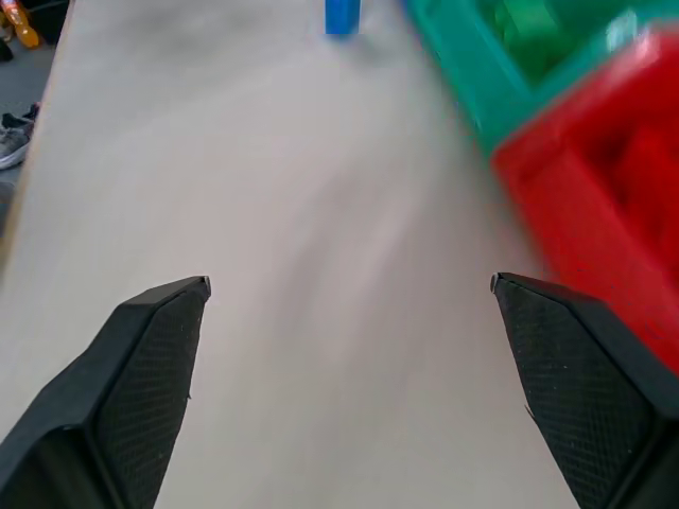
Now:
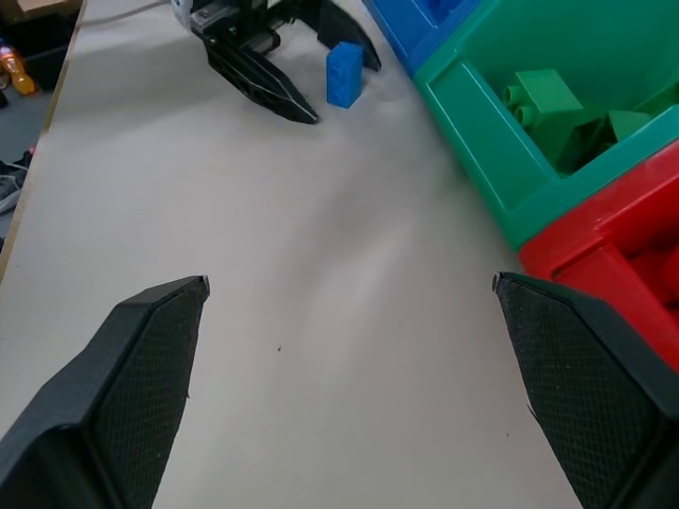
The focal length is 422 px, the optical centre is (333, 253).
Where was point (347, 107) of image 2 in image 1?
[345, 36]
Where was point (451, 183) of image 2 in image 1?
[439, 112]
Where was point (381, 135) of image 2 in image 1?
[375, 67]
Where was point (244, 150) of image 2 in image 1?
[243, 81]
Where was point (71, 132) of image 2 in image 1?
[77, 64]
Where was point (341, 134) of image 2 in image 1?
[336, 66]
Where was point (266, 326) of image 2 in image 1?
[260, 235]
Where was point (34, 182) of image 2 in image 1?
[44, 110]
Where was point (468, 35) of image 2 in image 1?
out of view
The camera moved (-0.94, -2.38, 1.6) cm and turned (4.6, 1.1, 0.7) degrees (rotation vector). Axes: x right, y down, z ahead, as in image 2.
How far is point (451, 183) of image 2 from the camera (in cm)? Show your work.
Same point in image 1: (439, 112)
Lens distortion: small
Without the rotation = (439, 112) rotated by (-4.6, -1.1, -0.7) degrees = (427, 148)
Parallax in y = 148 − 183 = -35 px
Pixels from centre = 148 − 253 = -105 px
Depth = (focal length × move down − pixels from centre × move ahead) ÷ parallax = (422 × (-2.38) − (-105) × 1.6) ÷ (-35) = (-1004.36 − (-168)) ÷ (-35) = -836.36 ÷ (-35) = 23.9 cm
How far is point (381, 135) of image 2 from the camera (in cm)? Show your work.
Same point in image 1: (375, 67)
Lens distortion: small
Without the rotation = (375, 67) rotated by (-4.6, -1.1, -0.7) degrees = (364, 106)
Parallax in y = 106 − 135 = -29 px
Pixels from centre = 106 − 253 = -147 px
Depth = (focal length × move down − pixels from centre × move ahead) ÷ parallax = (422 × (-2.38) − (-147) × 1.6) ÷ (-29) = (-1004.36 − (-235.2)) ÷ (-29) = -769.16 ÷ (-29) = 26.5 cm
